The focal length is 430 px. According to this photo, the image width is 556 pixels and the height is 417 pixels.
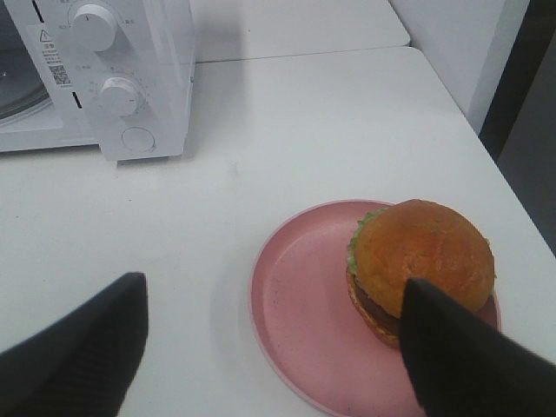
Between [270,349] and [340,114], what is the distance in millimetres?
331

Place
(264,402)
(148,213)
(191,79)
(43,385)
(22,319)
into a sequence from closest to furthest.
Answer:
(43,385) → (264,402) → (22,319) → (148,213) → (191,79)

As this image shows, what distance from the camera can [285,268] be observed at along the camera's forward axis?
0.40 meters

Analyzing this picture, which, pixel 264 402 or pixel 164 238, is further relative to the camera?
pixel 164 238

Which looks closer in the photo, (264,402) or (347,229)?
(264,402)

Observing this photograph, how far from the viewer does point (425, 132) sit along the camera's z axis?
54.0 centimetres

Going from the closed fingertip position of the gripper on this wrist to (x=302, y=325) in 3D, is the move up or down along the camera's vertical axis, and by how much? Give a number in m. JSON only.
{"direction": "down", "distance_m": 0.080}

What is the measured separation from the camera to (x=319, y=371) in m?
0.34

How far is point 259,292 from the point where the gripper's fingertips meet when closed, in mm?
269

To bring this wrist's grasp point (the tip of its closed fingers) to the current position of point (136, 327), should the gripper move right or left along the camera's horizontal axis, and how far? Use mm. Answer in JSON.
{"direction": "left", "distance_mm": 35}

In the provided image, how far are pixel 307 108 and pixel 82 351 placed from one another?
52.8cm

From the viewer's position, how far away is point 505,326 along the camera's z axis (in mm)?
367

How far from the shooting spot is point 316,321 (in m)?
0.37

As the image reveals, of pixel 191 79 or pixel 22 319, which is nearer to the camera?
pixel 22 319

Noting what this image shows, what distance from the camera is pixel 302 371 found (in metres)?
0.34

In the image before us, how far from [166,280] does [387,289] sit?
208 mm

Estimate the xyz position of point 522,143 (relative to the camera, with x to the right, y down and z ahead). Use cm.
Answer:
(49.5, -10.1, 89.1)

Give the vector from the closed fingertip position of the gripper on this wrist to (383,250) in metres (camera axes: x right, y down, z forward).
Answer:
(0.077, 0.011, 0.199)

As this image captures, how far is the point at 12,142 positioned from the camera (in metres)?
0.49

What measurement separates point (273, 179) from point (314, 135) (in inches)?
3.53

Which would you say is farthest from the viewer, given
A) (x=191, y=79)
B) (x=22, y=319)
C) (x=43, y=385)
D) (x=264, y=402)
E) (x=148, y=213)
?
(x=191, y=79)

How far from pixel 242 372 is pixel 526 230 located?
0.30m

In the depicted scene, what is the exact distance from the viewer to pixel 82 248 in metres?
0.44

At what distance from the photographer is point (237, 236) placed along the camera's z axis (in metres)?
0.44

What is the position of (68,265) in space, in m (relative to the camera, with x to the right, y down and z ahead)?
(-0.205, 0.070, 0.427)

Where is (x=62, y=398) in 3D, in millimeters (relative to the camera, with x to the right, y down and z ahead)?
(-35, 33, 71)

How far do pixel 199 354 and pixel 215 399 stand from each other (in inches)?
1.50
